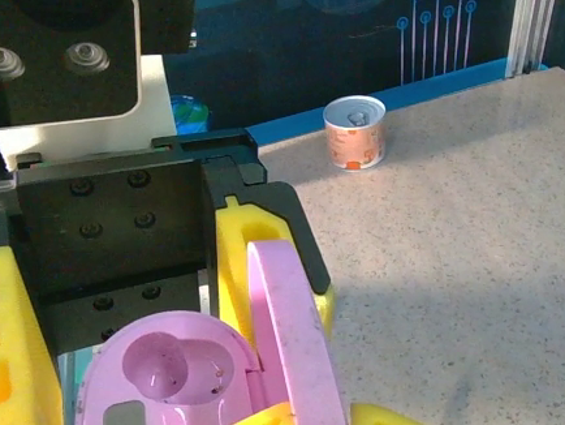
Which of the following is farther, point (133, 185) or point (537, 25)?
point (537, 25)

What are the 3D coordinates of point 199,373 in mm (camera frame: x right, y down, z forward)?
(-19, 37, 118)

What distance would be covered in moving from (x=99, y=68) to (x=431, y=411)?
36.0cm

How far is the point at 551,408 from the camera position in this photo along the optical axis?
370 mm

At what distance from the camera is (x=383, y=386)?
1.339ft

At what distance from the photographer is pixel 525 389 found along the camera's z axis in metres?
0.39

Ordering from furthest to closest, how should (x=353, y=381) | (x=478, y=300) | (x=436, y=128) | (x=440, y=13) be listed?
1. (x=440, y=13)
2. (x=436, y=128)
3. (x=478, y=300)
4. (x=353, y=381)

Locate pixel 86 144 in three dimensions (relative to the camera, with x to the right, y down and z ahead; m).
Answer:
(-0.061, -0.021, 0.167)

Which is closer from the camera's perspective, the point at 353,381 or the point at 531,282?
the point at 353,381

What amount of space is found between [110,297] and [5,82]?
0.255 feet

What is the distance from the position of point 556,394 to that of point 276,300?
38.3cm

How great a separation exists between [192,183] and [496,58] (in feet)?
2.60

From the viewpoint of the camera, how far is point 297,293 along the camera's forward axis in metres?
0.09

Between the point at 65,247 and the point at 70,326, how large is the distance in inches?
1.11

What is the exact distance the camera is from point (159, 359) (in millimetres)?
121

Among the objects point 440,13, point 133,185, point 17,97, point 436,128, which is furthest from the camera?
point 440,13

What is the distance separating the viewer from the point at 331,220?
1.875 feet

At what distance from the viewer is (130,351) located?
0.12 metres

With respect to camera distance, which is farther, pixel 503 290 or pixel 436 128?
pixel 436 128

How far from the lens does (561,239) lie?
1.633 feet

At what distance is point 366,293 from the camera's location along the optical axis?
1.592 ft

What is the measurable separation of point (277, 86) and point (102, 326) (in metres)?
0.61

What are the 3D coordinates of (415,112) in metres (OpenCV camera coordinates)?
(0.188, -0.140, 0.714)
